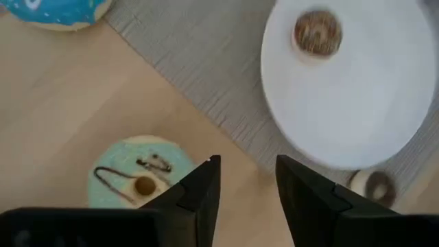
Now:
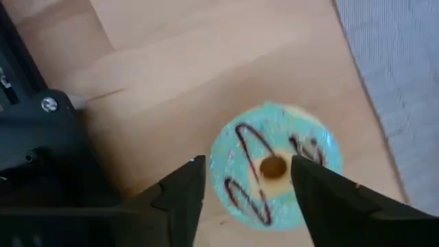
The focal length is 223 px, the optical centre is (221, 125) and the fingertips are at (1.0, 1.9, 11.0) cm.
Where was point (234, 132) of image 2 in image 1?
[94, 177]
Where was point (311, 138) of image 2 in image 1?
[152, 154]
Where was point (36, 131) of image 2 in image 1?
out of view
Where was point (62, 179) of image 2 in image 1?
out of view
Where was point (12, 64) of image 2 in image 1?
out of view
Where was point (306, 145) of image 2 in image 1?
[150, 161]
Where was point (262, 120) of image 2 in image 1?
[110, 158]
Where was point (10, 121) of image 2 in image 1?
out of view
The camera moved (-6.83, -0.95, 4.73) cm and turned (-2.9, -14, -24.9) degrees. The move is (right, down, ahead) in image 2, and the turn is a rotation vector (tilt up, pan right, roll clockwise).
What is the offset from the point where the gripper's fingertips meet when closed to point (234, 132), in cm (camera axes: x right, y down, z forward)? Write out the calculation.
In image 1: (94, 177)
Lens distortion: small
Without the rotation = (94, 177) rotated by (2.9, 14, 24.9) degrees = (151, 120)
Disparity in x = 151 - 234 = -83 px
Pixels from centre = 151 - 221 = -70 px
Depth = (focal length * move right - pixels from centre * move ahead) / disparity = (223 * (-6.83) - (-70) * 4.73) / (-83) = (-1523.09 - (-331.1)) / (-83) = -1191.99 / (-83) = 14.4 cm
Right of the camera = (x - centre x) * depth / focal length = (234 - 221) * 14.4 / 223 = 0.8 cm
Down from the camera = (y - centre y) * depth / focal length = (132 - 125) * 14.4 / 223 = 0.5 cm
Offset = (right, down, depth) - fingertips = (0.8, 0.5, 14.4) - (1.0, 1.9, 11.0) = (-0.2, -1.4, 3.4) cm
Between the fingers? no
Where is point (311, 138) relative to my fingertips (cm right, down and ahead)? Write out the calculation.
In image 1: (152, 154)
Lens distortion: small
Without the rotation = (152, 154) rotated by (2.9, 14, 24.9) degrees = (204, 123)
Disparity in x = 204 - 311 = -107 px
Pixels from centre = 204 - 221 = -17 px
Depth = (focal length * move right - pixels from centre * move ahead) / disparity = (223 * (-6.83) - (-17) * 4.73) / (-107) = (-1523.09 - (-80.41)) / (-107) = -1442.68 / (-107) = 13.5 cm
Right of the camera = (x - centre x) * depth / focal length = (311 - 221) * 13.5 / 223 = 5.4 cm
Down from the camera = (y - centre y) * depth / focal length = (138 - 125) * 13.5 / 223 = 0.8 cm
Offset = (right, down, depth) - fingertips = (5.4, 0.8, 13.5) - (1.0, 1.9, 11.0) = (4.4, -1.1, 2.5) cm
Between the fingers? no
